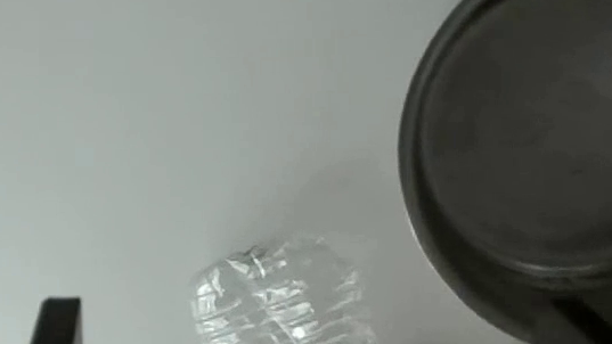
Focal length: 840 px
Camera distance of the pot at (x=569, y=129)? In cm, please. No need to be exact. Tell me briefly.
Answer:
The pot at (x=569, y=129) has a depth from the camera of 39 cm.
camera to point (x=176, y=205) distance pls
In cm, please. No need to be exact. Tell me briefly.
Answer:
Looking through the camera, point (x=176, y=205) is about 41 cm away.
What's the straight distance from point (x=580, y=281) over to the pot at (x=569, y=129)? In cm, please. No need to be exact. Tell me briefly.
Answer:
The pot at (x=569, y=129) lies at a distance from point (x=580, y=281) of about 7 cm.
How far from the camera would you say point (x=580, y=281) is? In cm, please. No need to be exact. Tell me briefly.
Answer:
In this image, the depth of point (x=580, y=281) is roughly 40 cm.
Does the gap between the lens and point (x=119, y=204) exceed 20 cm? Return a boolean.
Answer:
True
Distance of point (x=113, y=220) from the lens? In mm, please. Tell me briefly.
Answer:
Relative to the camera, point (x=113, y=220) sits at a depth of 407 mm.
